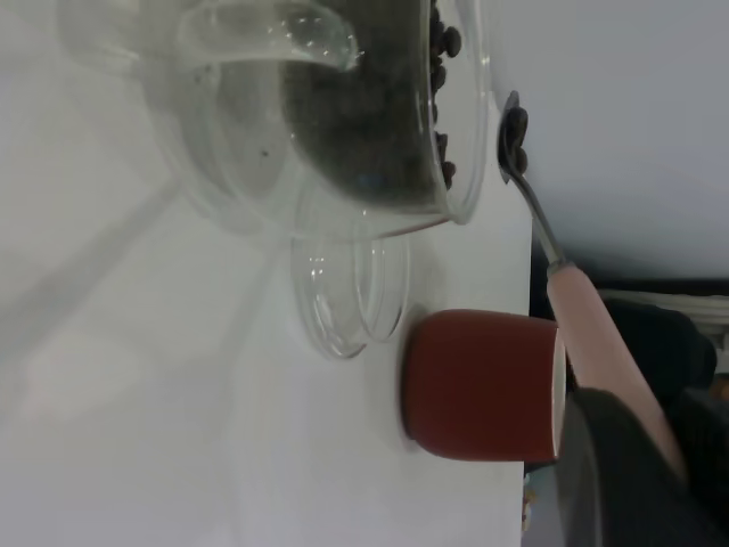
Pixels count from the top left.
[request] need distance pixel [244, 119] to pixel [254, 340]
A. 2.6 centimetres
B. 4.8 centimetres
C. 8.8 centimetres
D. 16.0 centimetres
[reply] C
[request] Quick one: pixel [711, 260] nearer the lens than pixel [169, 424]?
A. Yes
B. No
[reply] B
[request] Looking at this photo, what's the depth of pixel [244, 119]?
A. 21.5 centimetres
B. 36.2 centimetres
C. 61.1 centimetres
[reply] A
[request] What's the z-distance of pixel [79, 262] from the camera?
A. 32.2 centimetres
B. 18.1 centimetres
[reply] B
[request] Estimate how far from the lens pixel [254, 340] is.
A. 26.4 centimetres
B. 17.9 centimetres
C. 39.1 centimetres
D. 57.7 centimetres
[reply] A
[request] Could you work out the distance between pixel [358, 255] and pixel [169, 424]?
A. 16.1 centimetres
B. 76.9 centimetres
C. 35.2 centimetres
D. 168.3 centimetres
[reply] A
